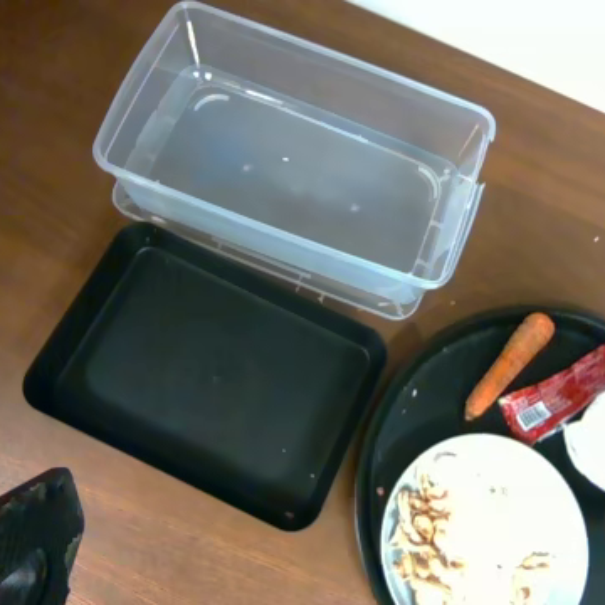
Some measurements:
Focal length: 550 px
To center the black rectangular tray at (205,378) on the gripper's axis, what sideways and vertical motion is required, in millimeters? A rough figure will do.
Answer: 133 to the left, 211 down
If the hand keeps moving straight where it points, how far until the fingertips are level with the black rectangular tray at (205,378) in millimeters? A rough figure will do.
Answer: 351
